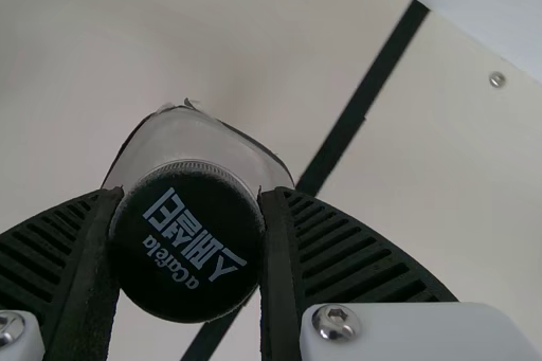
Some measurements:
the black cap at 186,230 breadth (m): 0.035
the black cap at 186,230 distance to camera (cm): 9.7
